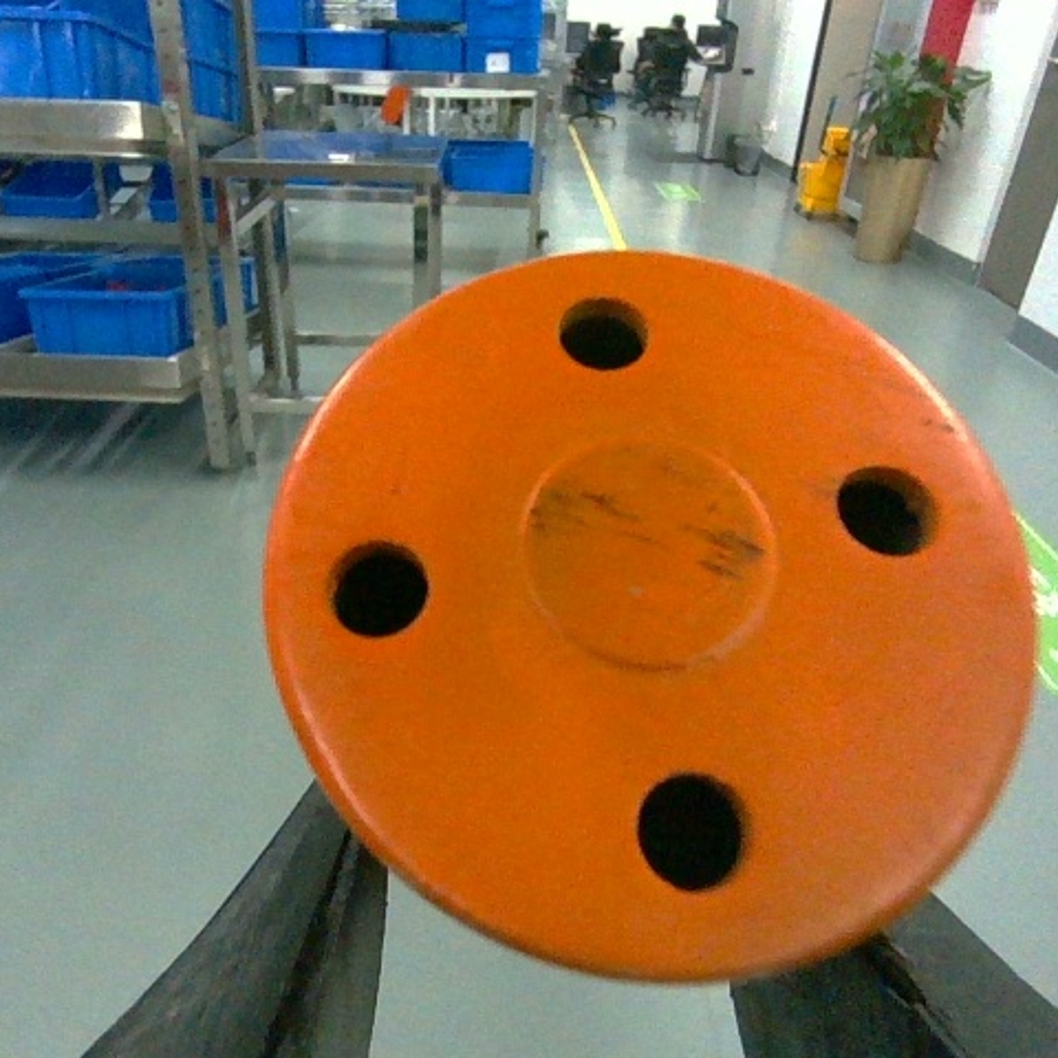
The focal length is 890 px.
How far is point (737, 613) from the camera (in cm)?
7.6
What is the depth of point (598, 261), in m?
0.08
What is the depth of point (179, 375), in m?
2.12
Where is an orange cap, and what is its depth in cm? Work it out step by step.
Pixel: (646, 607)
Edges: (303, 441), (997, 788)
Size in the image = √((997 − 303)² + (788 − 441)²) = 776 px
True size ≈ 6.5 cm
Depth = focal length × true size ÷ size in the image = 890 × 6.5 ÷ 776 = 7.5 cm
